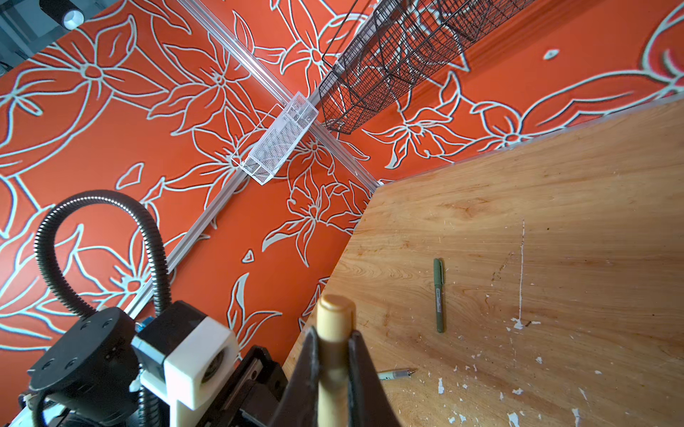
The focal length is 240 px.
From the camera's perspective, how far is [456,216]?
53.9 centimetres

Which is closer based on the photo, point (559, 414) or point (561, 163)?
point (559, 414)

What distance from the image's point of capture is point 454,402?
335mm

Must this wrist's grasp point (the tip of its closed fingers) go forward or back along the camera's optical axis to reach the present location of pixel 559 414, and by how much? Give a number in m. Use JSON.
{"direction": "forward", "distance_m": 0.162}

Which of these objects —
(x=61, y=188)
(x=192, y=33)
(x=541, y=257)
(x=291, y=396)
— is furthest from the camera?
(x=192, y=33)

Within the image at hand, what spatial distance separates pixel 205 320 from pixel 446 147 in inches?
27.25

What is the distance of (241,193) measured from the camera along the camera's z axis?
2.489 feet

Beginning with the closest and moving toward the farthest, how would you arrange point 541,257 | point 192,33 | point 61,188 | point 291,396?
point 291,396 → point 541,257 → point 61,188 → point 192,33

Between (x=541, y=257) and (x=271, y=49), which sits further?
(x=271, y=49)

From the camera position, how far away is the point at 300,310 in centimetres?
80.5

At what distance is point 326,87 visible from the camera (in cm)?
70.6

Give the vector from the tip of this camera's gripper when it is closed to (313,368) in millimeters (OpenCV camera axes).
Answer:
(-5, -4, -21)

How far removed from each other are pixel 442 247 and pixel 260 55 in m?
0.768

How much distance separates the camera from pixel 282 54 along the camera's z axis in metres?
0.725

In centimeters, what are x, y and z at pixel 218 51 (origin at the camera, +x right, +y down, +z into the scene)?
(-37.5, -47.3, 77.9)

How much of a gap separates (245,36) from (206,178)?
437mm

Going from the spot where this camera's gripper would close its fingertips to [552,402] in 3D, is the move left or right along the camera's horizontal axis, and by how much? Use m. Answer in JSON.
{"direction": "right", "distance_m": 0.243}

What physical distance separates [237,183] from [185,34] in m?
0.457

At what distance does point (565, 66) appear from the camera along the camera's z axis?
41.3 centimetres

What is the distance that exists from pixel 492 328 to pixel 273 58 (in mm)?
844

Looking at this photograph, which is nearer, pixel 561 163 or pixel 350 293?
pixel 561 163

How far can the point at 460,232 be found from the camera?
1.661 ft

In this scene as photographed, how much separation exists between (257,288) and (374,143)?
1.922ft

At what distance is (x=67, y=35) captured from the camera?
605 millimetres

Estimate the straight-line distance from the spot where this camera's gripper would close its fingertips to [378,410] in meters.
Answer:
0.037

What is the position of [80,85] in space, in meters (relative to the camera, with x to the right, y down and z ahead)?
(-0.642, -0.288, 0.605)

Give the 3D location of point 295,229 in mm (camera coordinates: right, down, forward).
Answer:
(-135, 74, 831)
